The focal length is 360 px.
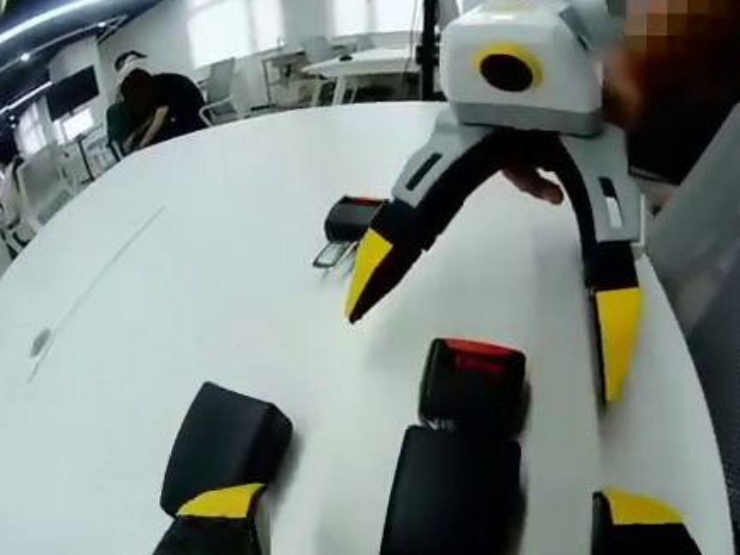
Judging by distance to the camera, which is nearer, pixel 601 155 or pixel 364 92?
pixel 601 155

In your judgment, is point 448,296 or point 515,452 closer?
point 515,452

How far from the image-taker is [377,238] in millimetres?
193

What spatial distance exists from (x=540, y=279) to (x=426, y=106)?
21.72 inches

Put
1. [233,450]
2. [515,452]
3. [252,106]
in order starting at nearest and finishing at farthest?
[515,452] → [233,450] → [252,106]

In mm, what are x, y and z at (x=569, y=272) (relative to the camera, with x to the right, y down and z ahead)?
(149, -7, 241)

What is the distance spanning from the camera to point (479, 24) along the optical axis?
12.3cm

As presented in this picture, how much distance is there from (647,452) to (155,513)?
0.272m

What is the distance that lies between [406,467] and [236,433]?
80mm

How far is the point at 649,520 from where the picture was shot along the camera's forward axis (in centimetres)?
5.7

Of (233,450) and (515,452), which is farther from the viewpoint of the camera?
(233,450)

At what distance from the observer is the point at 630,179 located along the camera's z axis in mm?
134

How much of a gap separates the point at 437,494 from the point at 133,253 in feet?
1.374

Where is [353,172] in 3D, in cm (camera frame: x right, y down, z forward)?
(-2.2, -12.6, 41.9)

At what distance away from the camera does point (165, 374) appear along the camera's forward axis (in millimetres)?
219

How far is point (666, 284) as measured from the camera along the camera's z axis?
0.786 ft

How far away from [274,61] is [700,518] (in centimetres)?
503.9

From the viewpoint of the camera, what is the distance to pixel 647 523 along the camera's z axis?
5.6 cm

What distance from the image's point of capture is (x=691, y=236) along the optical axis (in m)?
0.219

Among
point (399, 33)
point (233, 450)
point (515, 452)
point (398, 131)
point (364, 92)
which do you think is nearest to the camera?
point (515, 452)

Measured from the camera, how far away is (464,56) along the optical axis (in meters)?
0.136

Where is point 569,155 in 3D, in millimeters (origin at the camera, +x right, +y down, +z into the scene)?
(95, -64, 151)

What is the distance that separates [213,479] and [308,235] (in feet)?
0.746
